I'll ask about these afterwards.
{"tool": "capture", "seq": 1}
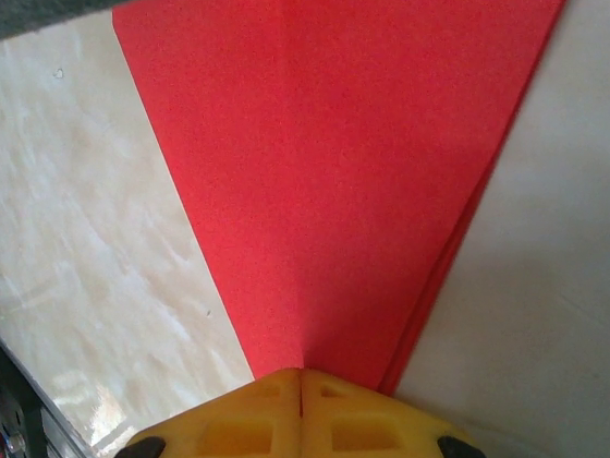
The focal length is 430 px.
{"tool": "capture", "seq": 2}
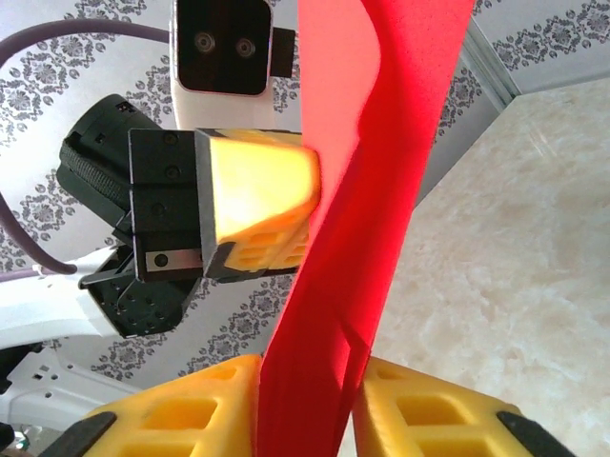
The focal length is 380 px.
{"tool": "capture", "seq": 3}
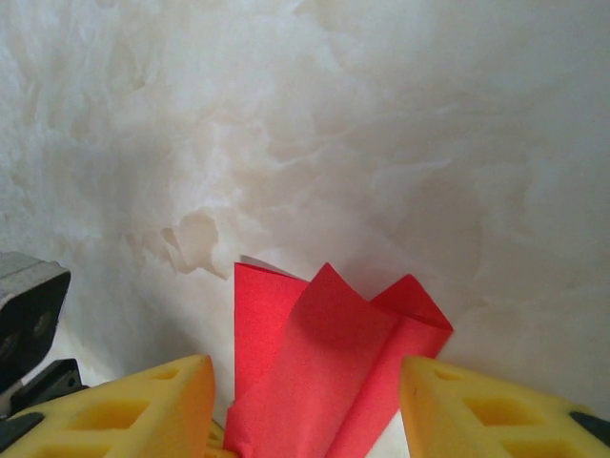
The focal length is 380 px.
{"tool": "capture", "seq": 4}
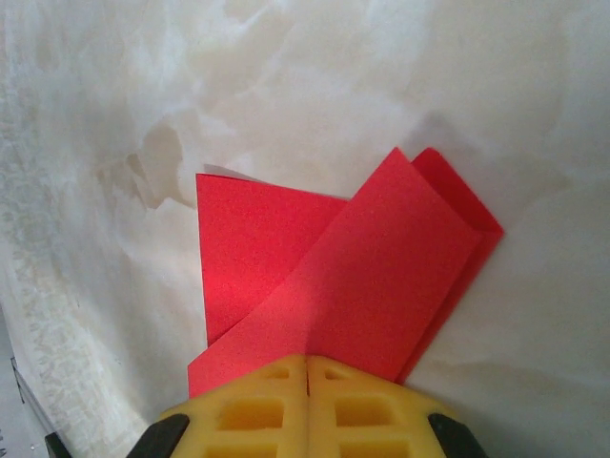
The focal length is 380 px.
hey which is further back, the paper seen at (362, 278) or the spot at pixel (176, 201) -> the spot at pixel (176, 201)
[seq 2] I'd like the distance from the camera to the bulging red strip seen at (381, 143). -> approx. 7.2 cm
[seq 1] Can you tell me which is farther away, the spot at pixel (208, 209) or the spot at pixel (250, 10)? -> the spot at pixel (208, 209)
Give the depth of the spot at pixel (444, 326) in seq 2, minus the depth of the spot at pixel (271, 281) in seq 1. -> 37.0 cm
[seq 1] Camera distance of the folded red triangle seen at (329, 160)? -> approx. 7.6 cm
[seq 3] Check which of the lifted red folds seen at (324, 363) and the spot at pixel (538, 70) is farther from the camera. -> the lifted red folds seen at (324, 363)
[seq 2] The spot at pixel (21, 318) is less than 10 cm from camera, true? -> no
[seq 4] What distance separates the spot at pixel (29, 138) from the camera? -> approx. 23.0 cm
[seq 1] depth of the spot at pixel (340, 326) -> approx. 8.3 cm
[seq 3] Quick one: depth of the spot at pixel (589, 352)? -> approx. 7.8 cm
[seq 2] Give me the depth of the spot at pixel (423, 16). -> approx. 6.7 cm
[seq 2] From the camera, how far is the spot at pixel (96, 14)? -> approx. 58.4 cm
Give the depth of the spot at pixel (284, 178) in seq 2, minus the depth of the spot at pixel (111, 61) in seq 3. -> -7.5 cm
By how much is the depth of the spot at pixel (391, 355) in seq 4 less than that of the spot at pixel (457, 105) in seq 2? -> 70.5 cm
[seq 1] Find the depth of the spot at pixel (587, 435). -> approx. 6.1 cm
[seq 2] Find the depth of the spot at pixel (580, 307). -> approx. 35.5 cm
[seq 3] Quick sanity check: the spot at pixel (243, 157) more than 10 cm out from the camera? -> yes
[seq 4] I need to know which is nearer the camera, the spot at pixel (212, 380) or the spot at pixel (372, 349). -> the spot at pixel (372, 349)
